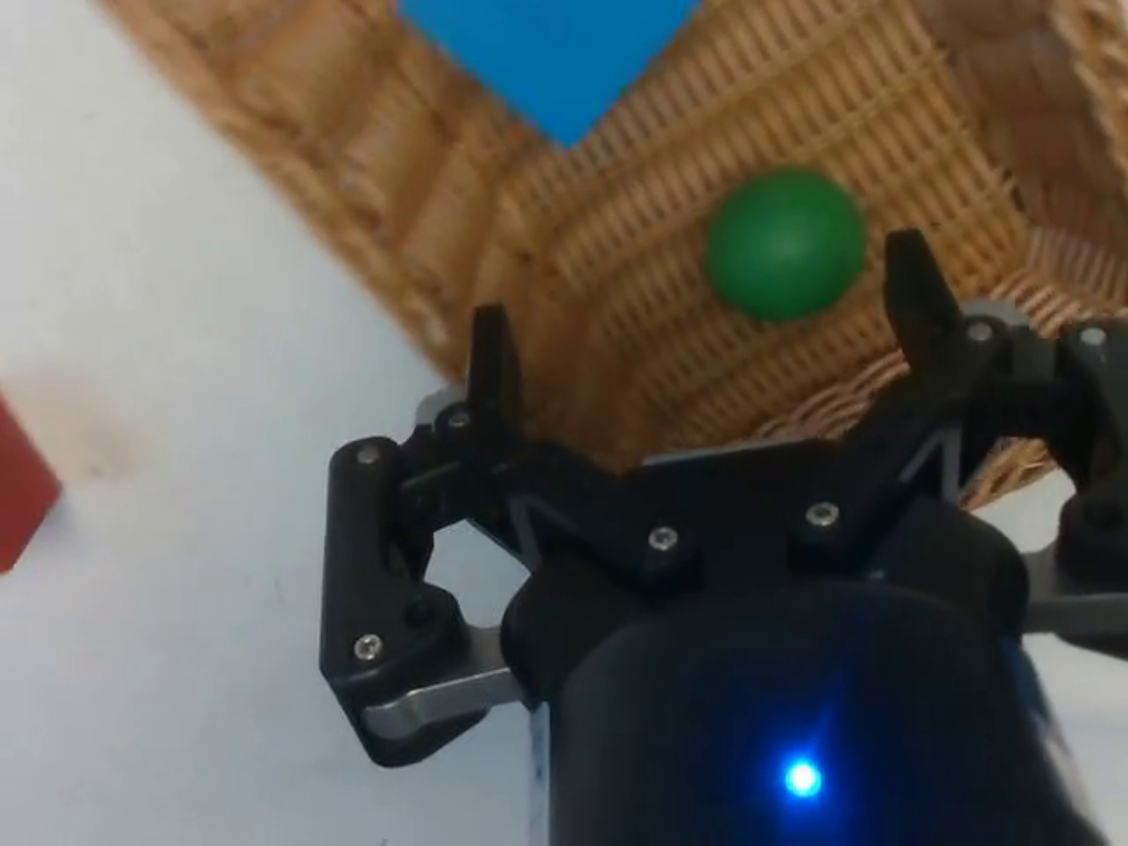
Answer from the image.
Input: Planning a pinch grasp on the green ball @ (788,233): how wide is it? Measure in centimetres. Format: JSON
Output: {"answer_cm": 4.2}
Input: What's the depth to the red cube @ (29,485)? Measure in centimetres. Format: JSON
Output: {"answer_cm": 38.1}
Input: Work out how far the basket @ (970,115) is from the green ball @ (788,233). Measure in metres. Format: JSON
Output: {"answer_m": 0.069}
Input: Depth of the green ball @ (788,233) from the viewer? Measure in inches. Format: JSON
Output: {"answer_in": 11.3}
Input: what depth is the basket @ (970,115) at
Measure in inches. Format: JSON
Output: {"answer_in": 12.0}
